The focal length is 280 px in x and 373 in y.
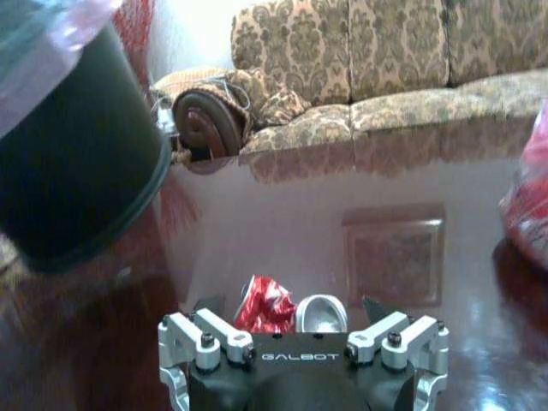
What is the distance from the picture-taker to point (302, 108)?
1.638m

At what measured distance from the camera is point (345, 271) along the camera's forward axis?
1.312 feet

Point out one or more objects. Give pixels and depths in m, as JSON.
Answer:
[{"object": "crushed red-white can", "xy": [266, 305], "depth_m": 0.286}]

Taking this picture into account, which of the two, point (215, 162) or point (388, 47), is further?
point (388, 47)

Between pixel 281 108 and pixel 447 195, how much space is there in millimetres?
1094

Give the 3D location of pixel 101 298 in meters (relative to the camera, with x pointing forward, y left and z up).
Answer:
(0.455, 0.290, -0.109)

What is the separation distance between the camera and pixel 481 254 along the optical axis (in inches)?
14.77

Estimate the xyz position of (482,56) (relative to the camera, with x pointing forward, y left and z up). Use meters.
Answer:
(1.537, -1.136, 0.635)

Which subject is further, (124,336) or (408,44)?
(408,44)

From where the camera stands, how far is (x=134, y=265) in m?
0.522

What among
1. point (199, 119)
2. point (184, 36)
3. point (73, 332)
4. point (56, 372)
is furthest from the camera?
point (184, 36)

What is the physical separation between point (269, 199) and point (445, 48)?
5.023 ft

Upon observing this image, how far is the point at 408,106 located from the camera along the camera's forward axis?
1.266 metres

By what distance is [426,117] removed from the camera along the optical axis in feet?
3.770

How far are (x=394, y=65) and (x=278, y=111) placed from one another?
0.758 m

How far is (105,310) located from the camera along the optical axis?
428 mm

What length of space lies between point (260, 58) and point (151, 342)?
1.714m

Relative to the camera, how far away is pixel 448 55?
159.7 centimetres
